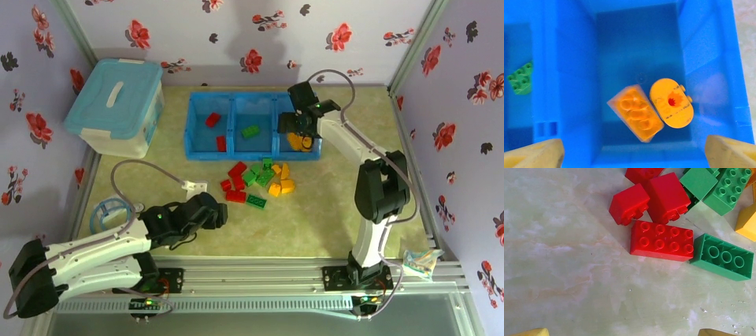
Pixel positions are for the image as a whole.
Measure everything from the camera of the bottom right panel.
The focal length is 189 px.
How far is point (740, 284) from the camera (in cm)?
22.4
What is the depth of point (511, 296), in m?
0.17
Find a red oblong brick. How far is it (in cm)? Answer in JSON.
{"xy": [661, 240], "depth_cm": 18.5}
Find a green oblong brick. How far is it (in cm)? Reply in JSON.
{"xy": [721, 255], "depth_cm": 19.9}
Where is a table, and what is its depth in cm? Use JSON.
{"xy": [540, 249], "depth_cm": 18.2}
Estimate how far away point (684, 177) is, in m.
0.20
